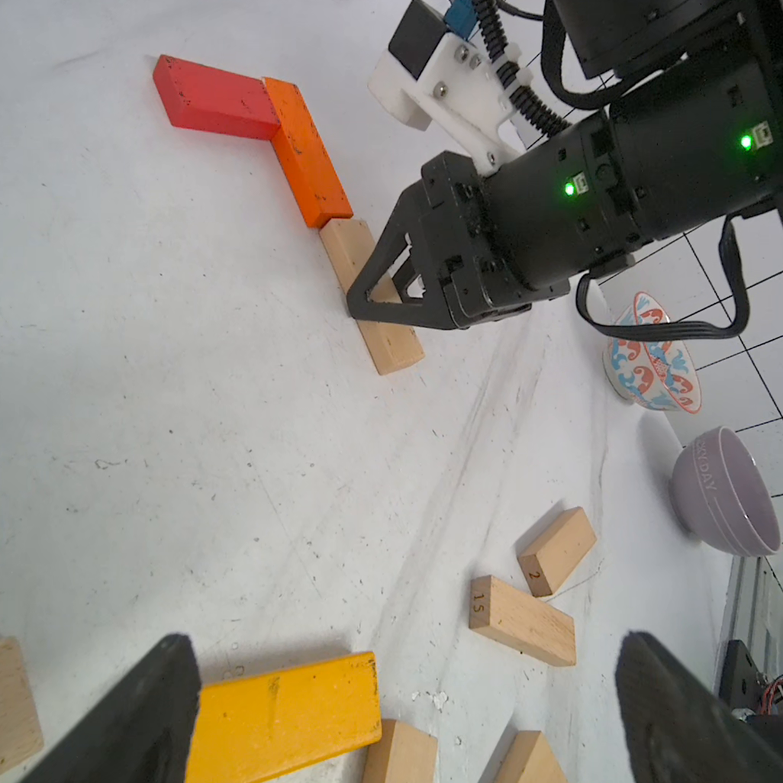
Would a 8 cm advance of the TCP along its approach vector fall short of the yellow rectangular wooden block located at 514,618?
Yes
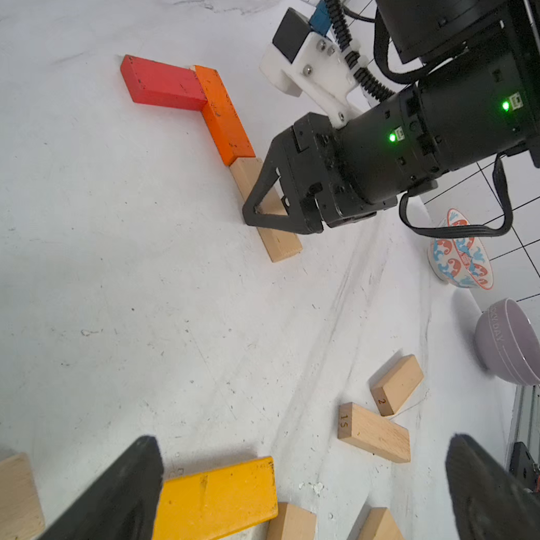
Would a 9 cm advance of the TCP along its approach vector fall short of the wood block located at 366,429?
Yes
